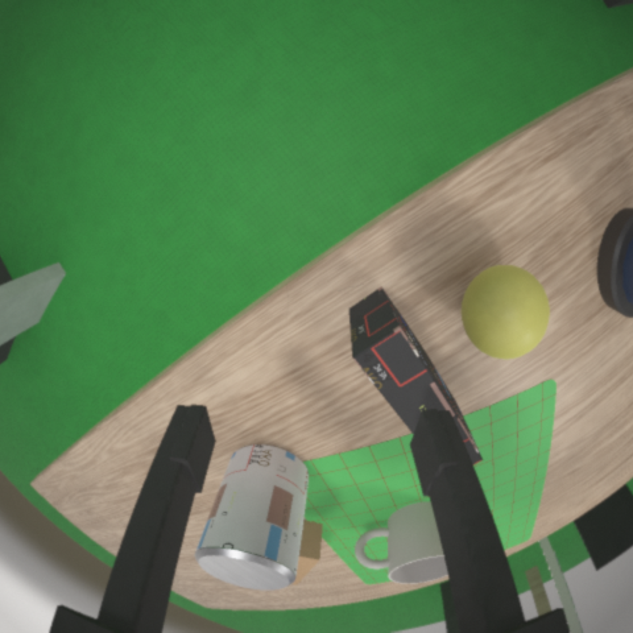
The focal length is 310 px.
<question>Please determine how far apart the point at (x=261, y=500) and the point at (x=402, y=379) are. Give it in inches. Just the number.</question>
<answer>5.4</answer>
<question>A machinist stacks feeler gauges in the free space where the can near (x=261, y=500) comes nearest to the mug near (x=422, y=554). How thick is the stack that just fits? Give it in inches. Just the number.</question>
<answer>3.2</answer>
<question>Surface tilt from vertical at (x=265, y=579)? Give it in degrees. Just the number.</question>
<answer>90</answer>
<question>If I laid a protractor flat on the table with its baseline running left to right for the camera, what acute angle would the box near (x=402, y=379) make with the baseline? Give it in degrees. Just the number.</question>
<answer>53</answer>
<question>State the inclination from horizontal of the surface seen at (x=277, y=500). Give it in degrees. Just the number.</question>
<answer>90</answer>
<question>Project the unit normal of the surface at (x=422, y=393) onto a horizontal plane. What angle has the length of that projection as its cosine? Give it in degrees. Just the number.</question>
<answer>90</answer>
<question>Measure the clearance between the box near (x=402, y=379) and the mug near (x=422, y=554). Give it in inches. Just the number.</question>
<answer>4.7</answer>
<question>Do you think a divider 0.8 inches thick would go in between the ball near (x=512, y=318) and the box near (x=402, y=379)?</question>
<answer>Yep.</answer>
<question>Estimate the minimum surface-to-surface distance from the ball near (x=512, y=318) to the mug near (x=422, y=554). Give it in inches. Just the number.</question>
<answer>7.5</answer>
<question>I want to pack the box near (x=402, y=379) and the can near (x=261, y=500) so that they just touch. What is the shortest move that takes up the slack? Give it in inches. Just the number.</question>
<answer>4.4</answer>
